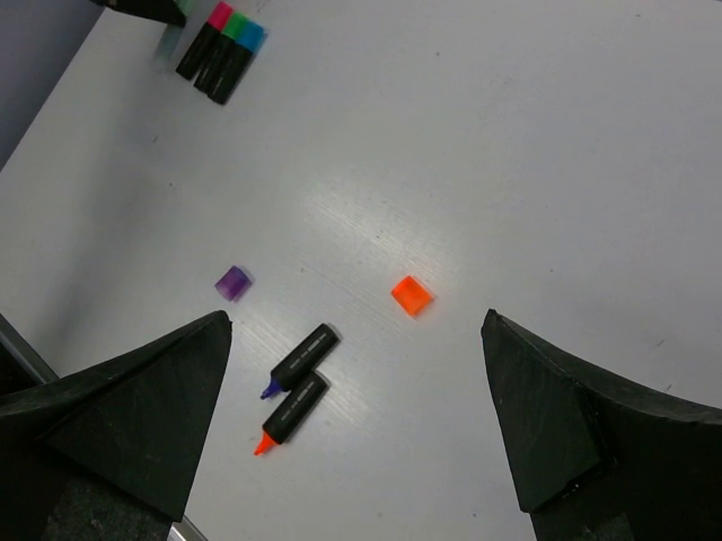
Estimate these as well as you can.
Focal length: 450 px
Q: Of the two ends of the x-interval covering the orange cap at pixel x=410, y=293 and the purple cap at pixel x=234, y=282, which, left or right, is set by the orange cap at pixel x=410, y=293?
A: right
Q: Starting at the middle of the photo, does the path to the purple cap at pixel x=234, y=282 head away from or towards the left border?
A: towards
